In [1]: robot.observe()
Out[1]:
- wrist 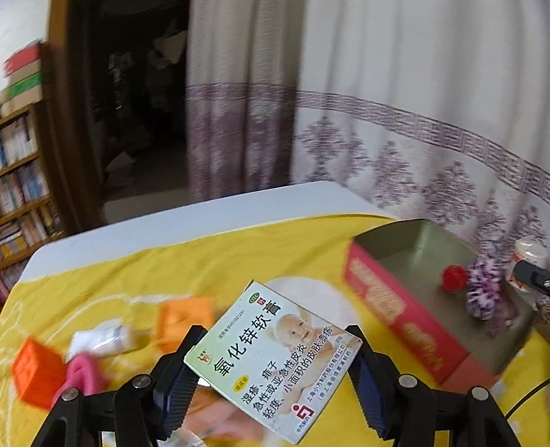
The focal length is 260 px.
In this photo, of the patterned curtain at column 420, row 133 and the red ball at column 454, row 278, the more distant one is the patterned curtain.
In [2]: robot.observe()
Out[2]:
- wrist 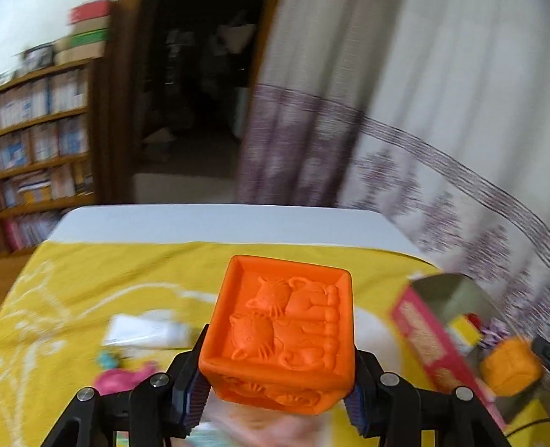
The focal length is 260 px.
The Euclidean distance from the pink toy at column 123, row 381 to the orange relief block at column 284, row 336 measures 16 cm.
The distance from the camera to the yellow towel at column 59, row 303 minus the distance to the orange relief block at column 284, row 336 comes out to 16 cm.
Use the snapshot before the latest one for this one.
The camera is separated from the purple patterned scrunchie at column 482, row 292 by 25 cm.
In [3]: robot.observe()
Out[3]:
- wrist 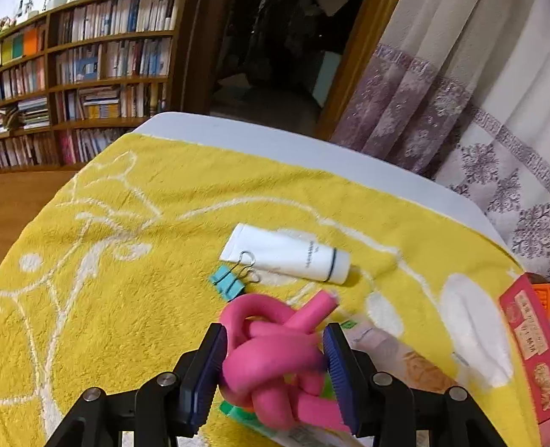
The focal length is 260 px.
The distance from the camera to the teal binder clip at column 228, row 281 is 18 cm.
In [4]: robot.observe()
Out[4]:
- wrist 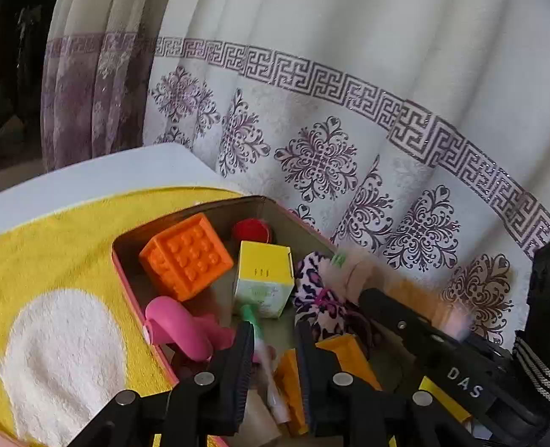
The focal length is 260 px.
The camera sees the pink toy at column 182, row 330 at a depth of 12 cm.
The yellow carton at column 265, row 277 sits 20 cm from the camera.
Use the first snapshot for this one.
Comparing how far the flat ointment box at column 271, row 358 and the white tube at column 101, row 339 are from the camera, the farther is the white tube.
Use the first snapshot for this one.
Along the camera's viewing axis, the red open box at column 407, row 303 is 23 cm out.
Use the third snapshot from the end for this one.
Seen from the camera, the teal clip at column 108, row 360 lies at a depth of 20 cm.
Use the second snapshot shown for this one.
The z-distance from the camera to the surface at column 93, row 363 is 19 cm.
